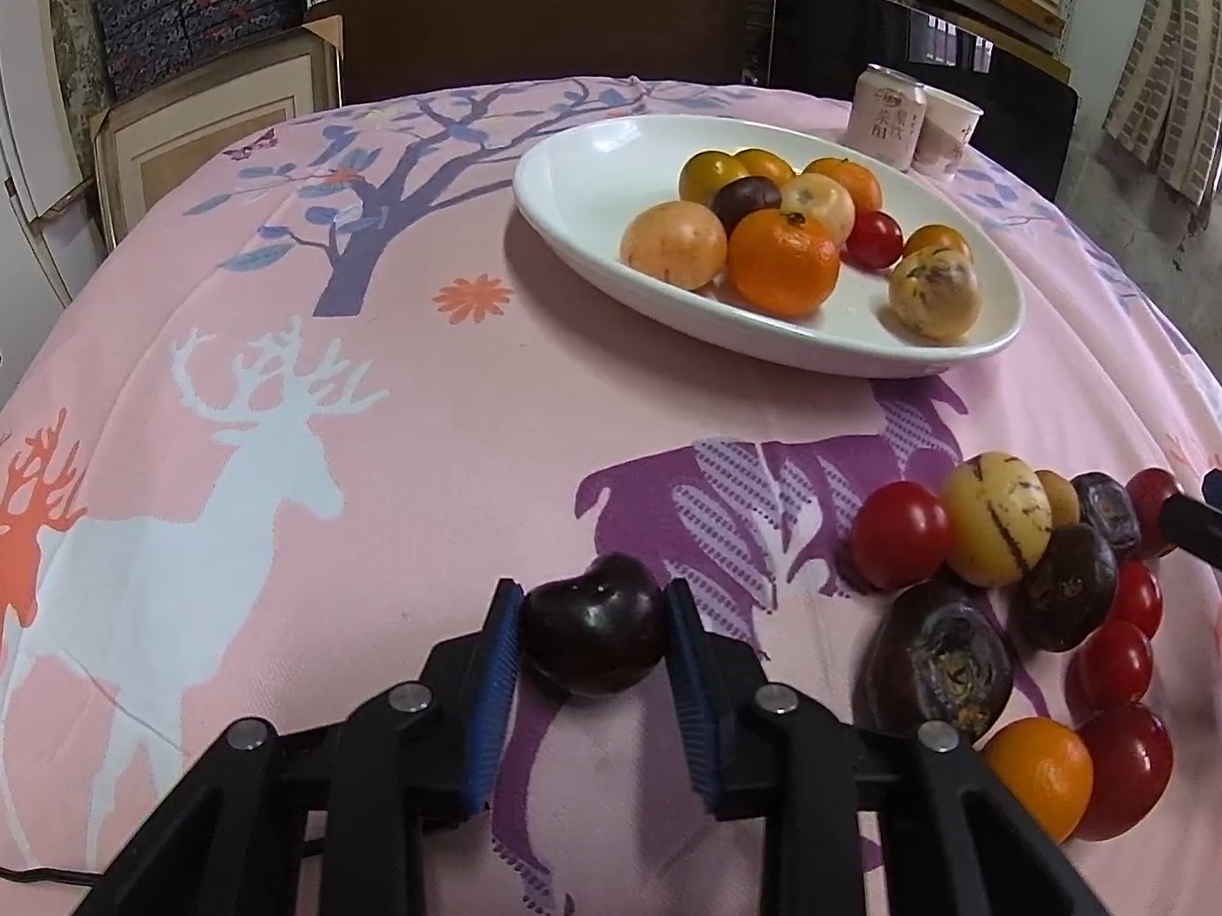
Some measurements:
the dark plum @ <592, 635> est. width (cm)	3.3
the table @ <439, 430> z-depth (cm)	17.2
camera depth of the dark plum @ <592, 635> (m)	0.107
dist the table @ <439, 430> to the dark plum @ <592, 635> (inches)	3.7
